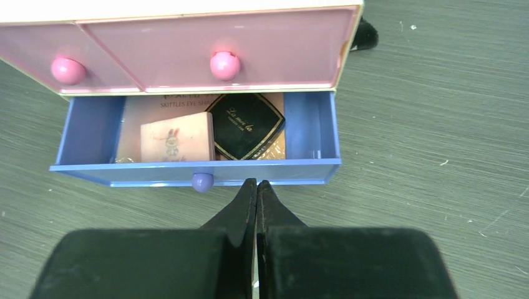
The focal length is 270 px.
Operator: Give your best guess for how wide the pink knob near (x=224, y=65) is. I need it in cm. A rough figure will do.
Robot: 2 cm
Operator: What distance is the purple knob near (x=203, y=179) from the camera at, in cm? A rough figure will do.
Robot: 22 cm
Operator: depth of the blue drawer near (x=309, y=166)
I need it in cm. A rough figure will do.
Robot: 19 cm
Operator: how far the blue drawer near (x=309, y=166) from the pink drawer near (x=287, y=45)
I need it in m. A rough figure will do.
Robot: 0.08 m
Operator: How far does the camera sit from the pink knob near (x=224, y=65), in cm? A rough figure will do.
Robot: 16 cm
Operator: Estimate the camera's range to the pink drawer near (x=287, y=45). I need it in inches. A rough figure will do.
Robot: 6 in
